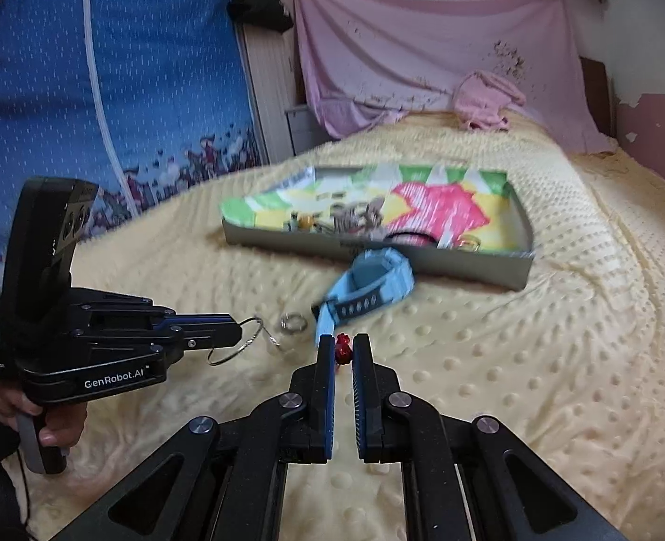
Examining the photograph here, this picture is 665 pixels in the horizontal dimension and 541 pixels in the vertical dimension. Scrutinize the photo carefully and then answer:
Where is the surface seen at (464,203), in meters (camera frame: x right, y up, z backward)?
(0.187, 0.096, -0.374)

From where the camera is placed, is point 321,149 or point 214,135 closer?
point 321,149

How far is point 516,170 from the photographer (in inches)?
19.07

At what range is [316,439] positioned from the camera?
0.063 metres

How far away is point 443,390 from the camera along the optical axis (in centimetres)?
15.3

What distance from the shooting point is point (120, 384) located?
10.1 cm

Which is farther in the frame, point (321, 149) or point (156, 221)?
point (321, 149)

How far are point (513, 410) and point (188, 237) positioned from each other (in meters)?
0.420

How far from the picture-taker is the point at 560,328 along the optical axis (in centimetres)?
16.3

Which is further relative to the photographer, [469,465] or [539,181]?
[539,181]

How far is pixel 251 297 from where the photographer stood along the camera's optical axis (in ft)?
0.866

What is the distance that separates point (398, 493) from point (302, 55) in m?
1.848

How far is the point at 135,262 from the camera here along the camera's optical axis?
1.109ft

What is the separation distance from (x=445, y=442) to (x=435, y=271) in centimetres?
19.9

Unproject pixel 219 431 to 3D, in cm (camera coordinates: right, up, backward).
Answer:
(-2.9, -4.1, -6.2)

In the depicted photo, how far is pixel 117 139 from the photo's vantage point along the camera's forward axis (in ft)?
2.324

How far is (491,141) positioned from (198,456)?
0.962m

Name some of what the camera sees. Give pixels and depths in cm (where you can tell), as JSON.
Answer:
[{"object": "red string bracelet", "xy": [344, 346]}, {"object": "bangle", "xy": [251, 340]}, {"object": "blue patterned fabric", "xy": [100, 92]}, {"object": "tray", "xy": [477, 269], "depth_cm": 22.0}]
